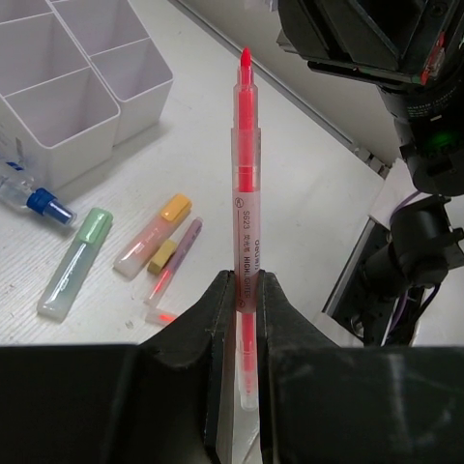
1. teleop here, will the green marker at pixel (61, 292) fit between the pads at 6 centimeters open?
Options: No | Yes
Yes
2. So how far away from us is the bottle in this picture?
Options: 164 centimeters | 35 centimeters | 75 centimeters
35 centimeters
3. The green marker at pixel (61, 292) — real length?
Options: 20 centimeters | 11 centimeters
11 centimeters
